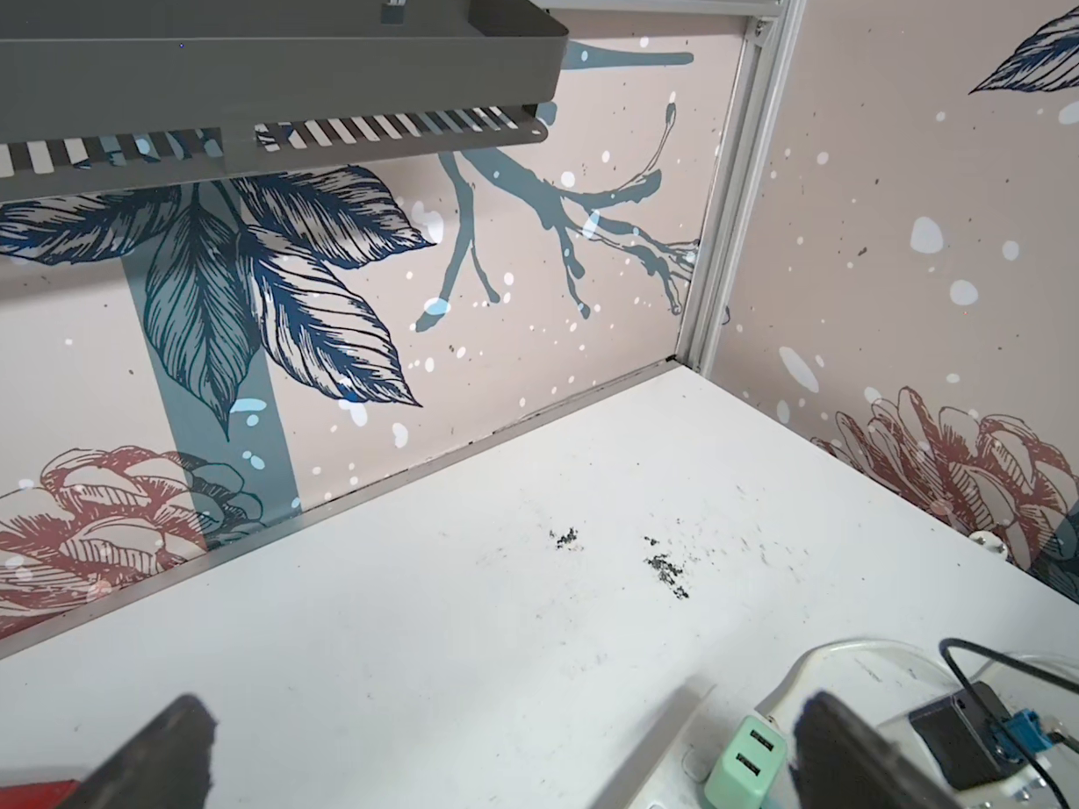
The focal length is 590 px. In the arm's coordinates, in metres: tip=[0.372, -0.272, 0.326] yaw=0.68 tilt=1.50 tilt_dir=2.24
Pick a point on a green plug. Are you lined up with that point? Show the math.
Green plug: pixel (752, 759)
Where the gripper would land, going straight down: below the picture
Error right in the picture ~ 0.153 m
Error up in the picture ~ 0.124 m
Picture right, in the arm's axes = (cos(yaw), sin(yaw)) = (cos(0.68), sin(0.68)) = (0.778, 0.629)
Picture up, in the arm's axes = (-sin(yaw), cos(yaw)) = (-0.629, 0.778)
Move = error right * picture right + error up * picture up = 0.153 * (0.778, 0.629) + 0.124 * (-0.629, 0.778) = (0.041, 0.193) m
Target = tip + move = (0.372, -0.272) + (0.041, 0.193) = (0.413, -0.079) m
Distance to move = sqrt(0.041**2 + 0.193**2) = 0.197 m
Lined up (within 0.02 m)? 0.197 >= 0.02, so no
